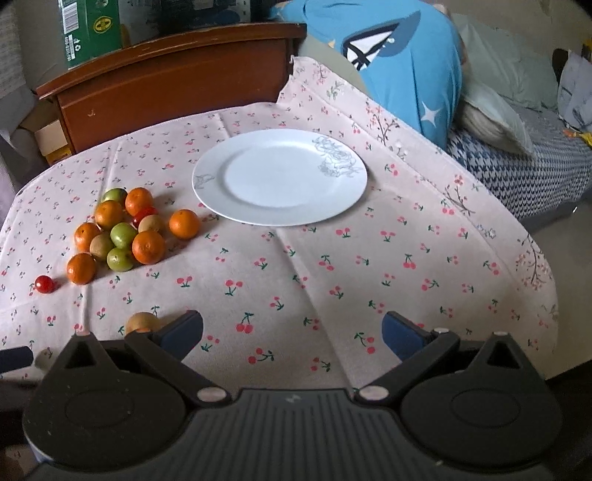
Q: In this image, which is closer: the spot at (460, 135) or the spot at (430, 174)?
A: The spot at (430, 174).
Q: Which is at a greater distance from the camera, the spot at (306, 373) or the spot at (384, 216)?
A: The spot at (384, 216).
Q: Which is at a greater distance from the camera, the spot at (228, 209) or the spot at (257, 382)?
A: The spot at (228, 209).
